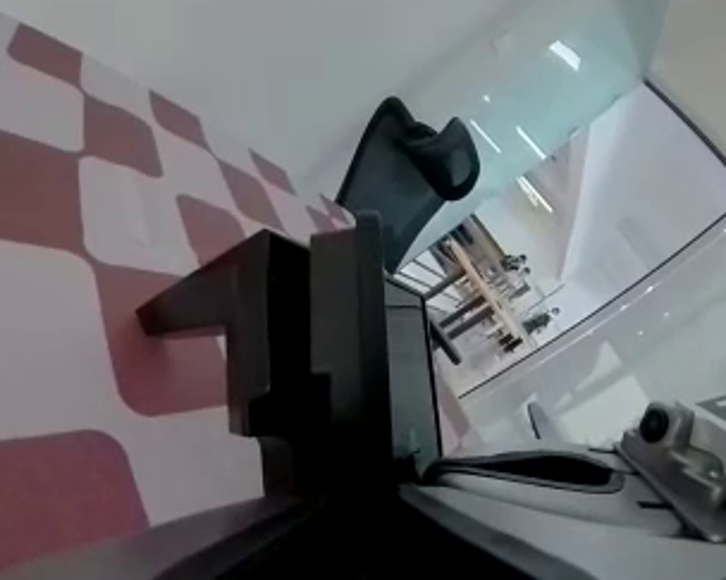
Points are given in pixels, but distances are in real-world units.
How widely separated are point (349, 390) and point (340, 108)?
1230 mm

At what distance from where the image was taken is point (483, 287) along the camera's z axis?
2.722 metres

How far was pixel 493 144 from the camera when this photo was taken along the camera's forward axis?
167.7 cm

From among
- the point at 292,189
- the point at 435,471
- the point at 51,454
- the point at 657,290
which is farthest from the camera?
the point at 657,290

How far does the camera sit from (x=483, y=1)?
98.4 centimetres

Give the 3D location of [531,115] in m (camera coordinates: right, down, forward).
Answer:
(0.822, -0.867, 1.593)

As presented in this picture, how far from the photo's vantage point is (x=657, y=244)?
2.391 meters

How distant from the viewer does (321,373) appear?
0.102 m

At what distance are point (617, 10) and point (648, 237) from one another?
1.985 m

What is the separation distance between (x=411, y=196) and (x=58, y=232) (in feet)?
3.445

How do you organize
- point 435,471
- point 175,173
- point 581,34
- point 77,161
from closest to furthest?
point 435,471 < point 77,161 < point 175,173 < point 581,34

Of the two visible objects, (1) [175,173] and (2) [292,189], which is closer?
(1) [175,173]

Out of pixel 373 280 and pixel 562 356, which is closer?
pixel 373 280

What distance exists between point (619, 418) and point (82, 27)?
264.3 centimetres

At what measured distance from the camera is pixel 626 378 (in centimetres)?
165.5

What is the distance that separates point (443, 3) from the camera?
0.947 meters

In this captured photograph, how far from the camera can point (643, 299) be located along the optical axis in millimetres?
1615

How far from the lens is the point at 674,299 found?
5.085 ft

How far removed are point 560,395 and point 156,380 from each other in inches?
82.67

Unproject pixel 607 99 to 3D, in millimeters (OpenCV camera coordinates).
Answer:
(1378, -1103, 1691)

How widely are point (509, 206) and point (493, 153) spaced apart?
101.64 inches

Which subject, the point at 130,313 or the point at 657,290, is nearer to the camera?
the point at 130,313

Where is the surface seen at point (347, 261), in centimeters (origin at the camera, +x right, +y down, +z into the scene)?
(-0.5, -0.9, 10.8)
